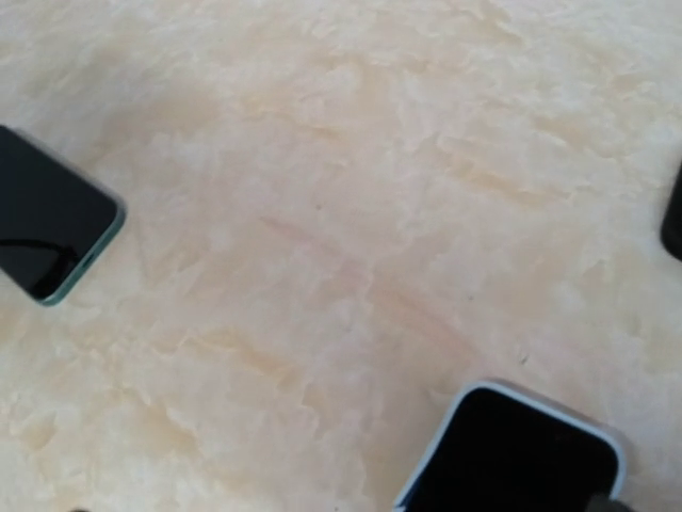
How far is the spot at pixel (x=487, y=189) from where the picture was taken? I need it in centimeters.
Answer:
27.1
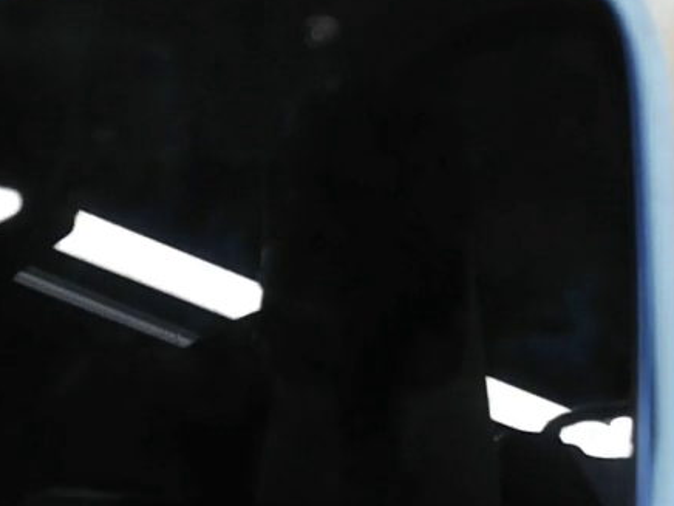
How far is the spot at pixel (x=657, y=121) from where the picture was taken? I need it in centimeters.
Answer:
19.9
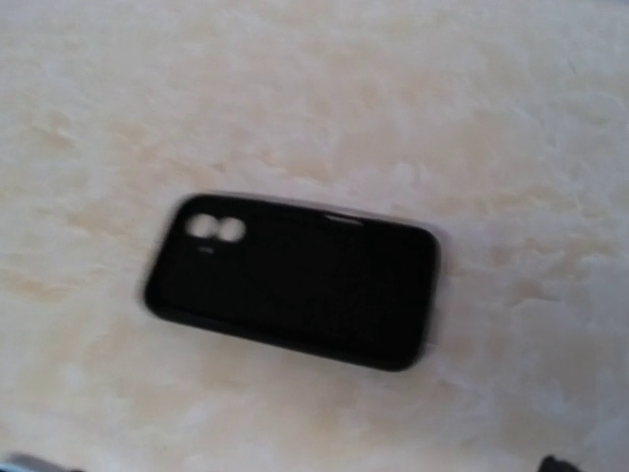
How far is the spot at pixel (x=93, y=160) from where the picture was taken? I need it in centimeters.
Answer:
33.0
